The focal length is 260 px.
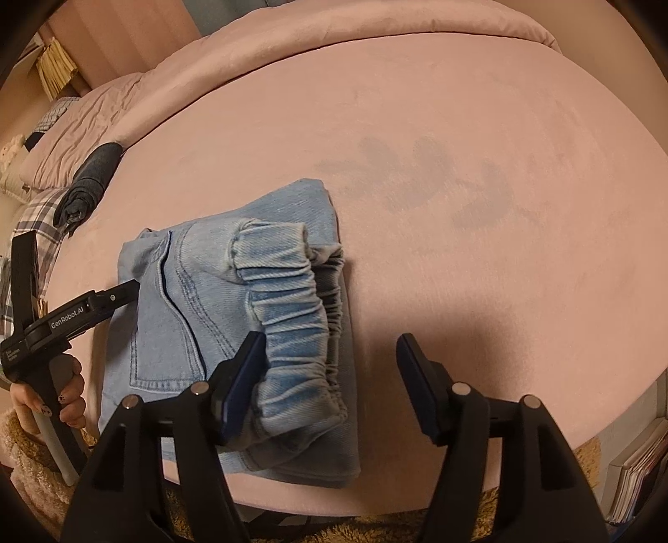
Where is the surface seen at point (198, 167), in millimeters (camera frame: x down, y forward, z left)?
(-138, 276, 174)

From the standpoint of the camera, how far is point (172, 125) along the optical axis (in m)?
0.420

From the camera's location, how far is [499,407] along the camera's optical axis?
64mm

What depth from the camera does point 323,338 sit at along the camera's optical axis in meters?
0.099

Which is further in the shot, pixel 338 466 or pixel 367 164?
pixel 367 164

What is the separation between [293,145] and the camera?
233 millimetres

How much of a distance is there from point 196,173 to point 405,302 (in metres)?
0.287

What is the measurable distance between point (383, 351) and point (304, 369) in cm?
5.4

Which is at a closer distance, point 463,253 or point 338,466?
point 338,466

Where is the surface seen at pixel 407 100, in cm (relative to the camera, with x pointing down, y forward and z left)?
(-18.9, 22.2, -8.1)

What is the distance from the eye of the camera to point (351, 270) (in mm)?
154

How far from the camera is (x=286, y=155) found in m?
0.229

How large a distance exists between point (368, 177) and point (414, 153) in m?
0.046

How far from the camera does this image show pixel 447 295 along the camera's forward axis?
0.437 feet

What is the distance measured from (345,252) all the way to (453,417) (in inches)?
4.59

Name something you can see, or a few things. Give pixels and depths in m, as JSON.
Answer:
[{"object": "pink bed", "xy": [480, 176], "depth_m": 0.159}, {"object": "elastic waistband", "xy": [292, 318], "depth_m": 0.100}]

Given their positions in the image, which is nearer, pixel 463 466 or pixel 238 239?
pixel 463 466

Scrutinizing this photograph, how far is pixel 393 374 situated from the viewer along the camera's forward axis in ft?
0.407
